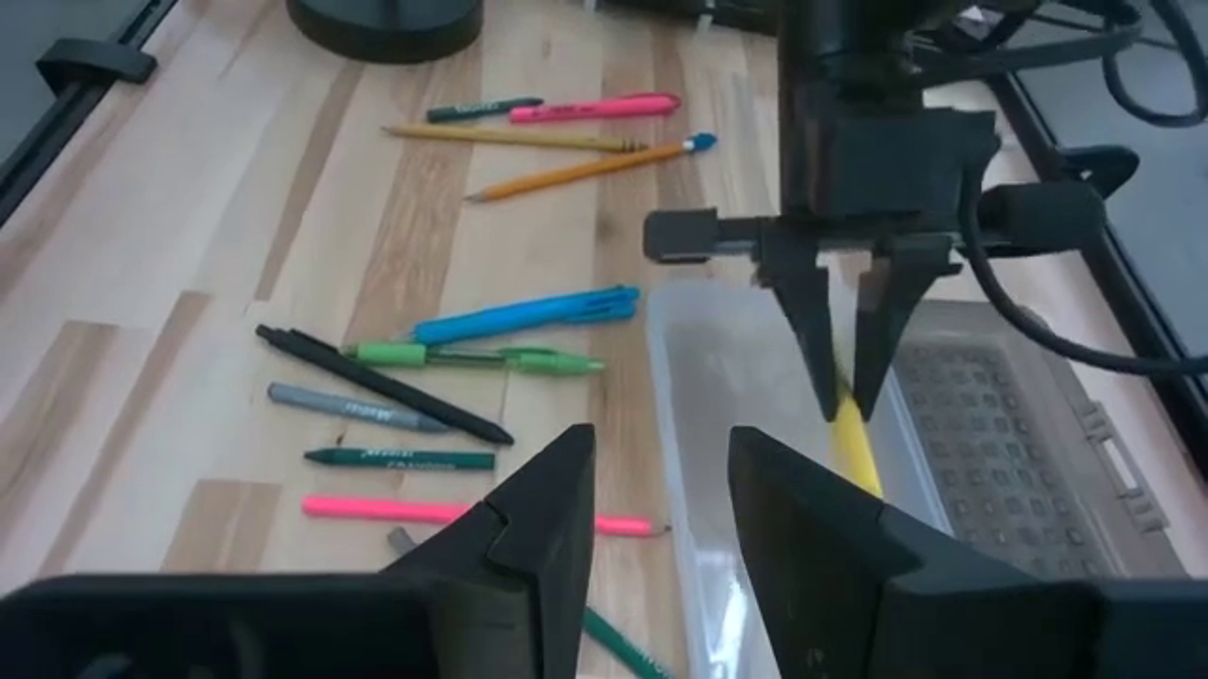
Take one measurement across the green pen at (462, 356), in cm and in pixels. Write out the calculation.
Actual span: about 13.7 cm
Endpoints: (344, 351), (602, 364)
Span in the image = sqrt((602 - 344)^2 + (364 - 351)^2) = 258 px
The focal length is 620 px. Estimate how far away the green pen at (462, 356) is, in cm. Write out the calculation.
Distance from the camera = focal length * actual span / span in the image = 620 * 13.7 / 258 = 32.9 cm
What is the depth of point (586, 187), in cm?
42.6
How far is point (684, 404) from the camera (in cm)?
34.1
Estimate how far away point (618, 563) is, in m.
0.292
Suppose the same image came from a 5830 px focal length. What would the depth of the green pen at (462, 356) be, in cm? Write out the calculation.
Distance from the camera = focal length * actual span / span in the image = 5830 * 13.7 / 258 = 309.6 cm
